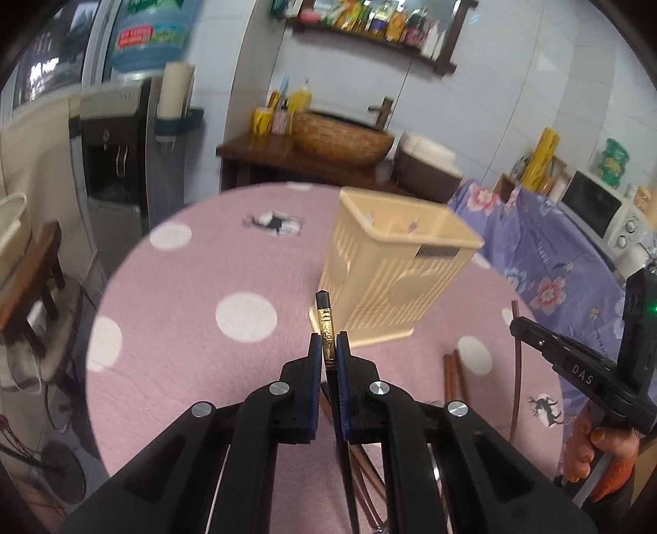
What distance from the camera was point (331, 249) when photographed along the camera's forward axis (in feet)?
0.76

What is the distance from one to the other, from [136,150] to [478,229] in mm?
1117

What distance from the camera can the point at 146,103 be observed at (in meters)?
0.42

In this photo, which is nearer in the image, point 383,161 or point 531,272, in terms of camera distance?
point 531,272

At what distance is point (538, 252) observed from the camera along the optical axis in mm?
763

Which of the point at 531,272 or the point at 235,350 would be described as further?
the point at 531,272

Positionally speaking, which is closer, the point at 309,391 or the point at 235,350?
the point at 309,391

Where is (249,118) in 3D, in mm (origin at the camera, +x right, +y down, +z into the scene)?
(-331, -656, 865)

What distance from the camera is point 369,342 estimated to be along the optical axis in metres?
0.29

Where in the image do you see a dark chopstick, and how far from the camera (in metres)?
(327,327), 0.130 metres

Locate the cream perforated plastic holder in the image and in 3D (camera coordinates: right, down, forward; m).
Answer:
[394,272], at (0.053, -0.003, 0.201)

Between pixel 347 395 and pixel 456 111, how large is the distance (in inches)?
52.10

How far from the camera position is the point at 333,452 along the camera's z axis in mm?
187

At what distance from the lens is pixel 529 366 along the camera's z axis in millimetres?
322

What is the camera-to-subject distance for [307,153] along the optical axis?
80.2 cm

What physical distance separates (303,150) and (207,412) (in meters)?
0.89

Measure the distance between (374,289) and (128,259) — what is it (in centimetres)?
33.1

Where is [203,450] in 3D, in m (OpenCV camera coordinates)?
(-0.033, 0.046, 0.048)

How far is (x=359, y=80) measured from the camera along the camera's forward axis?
87.6 centimetres
